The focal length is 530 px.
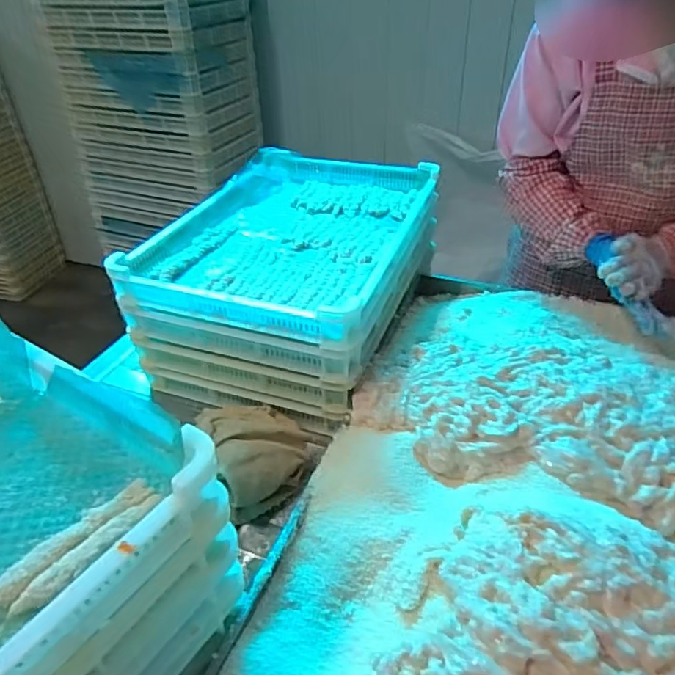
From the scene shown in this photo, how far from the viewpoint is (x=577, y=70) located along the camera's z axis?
2.858ft

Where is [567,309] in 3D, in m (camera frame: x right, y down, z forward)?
(0.403, -0.050, 0.937)

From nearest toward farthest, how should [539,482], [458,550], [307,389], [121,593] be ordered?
[121,593], [458,550], [539,482], [307,389]

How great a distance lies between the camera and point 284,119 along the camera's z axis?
208.9cm

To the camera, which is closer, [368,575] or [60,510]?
[60,510]

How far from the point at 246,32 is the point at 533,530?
6.236 ft

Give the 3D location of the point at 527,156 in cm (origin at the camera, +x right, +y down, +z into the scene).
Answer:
(35.1, -33.5, 98.8)

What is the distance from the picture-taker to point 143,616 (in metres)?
0.40

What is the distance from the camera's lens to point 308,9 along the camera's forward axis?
1886mm

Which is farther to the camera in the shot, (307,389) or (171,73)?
(171,73)

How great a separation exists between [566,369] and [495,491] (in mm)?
212

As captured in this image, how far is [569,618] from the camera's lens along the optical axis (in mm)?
451

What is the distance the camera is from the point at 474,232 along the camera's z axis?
223.3 cm

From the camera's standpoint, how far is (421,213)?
1036 mm

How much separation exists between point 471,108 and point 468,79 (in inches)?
3.72

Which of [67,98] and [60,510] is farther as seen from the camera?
[67,98]

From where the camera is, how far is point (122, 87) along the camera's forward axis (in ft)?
5.64

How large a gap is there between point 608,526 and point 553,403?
6.62 inches

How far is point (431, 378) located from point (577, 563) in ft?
1.02

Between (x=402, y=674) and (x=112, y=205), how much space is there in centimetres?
210.1

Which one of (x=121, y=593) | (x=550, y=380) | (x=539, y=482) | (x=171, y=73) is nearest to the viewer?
(x=121, y=593)

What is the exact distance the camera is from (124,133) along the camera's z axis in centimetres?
185.3

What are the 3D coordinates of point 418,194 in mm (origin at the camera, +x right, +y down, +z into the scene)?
(163, -287, 1073)
